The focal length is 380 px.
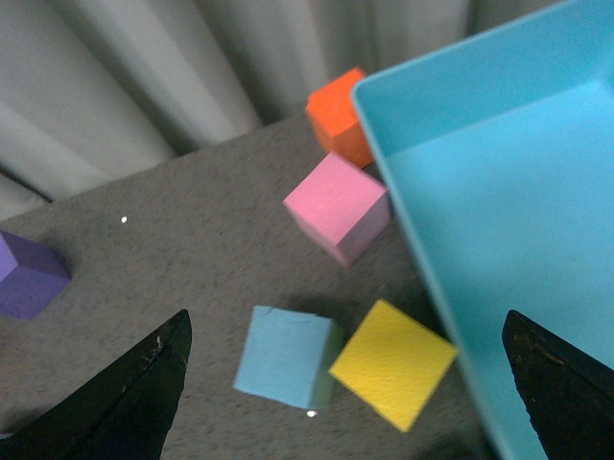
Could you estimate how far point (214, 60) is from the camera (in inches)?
14.17

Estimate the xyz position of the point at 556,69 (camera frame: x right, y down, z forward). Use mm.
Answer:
(214, -142, 325)

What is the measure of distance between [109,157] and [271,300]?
0.809ft

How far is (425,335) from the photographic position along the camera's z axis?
9.37 inches

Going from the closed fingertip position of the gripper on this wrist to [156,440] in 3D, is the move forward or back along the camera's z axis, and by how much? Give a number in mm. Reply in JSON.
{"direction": "back", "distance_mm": 18}

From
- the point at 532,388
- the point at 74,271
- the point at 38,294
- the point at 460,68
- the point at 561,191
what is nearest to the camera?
the point at 532,388

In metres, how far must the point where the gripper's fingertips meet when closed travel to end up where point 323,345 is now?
0.164

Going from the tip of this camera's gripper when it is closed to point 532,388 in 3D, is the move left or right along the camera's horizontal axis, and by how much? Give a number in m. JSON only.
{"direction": "right", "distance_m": 0.044}

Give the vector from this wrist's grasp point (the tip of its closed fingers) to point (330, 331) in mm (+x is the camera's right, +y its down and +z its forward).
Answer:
(8, 45, 165)

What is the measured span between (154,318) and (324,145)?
235 millimetres

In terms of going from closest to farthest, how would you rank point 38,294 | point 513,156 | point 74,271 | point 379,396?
point 379,396 → point 513,156 → point 38,294 → point 74,271

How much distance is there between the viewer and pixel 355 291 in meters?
0.327

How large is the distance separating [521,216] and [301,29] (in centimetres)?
25.8

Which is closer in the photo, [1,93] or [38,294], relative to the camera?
[1,93]

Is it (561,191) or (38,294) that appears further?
(38,294)

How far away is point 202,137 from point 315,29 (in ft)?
0.607

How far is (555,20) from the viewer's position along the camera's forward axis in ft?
0.921

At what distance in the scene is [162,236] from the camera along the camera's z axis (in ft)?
1.329

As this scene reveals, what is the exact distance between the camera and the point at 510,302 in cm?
29.2

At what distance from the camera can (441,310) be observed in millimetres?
222

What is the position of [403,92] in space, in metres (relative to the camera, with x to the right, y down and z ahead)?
(0.076, -0.113, 0.302)

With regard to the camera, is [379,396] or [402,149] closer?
[379,396]

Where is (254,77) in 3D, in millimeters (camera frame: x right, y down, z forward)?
(-59, -177, 427)

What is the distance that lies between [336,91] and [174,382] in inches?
11.91

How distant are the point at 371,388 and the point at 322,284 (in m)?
0.119

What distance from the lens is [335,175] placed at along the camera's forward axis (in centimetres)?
30.5

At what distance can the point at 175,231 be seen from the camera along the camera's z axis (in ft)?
1.322
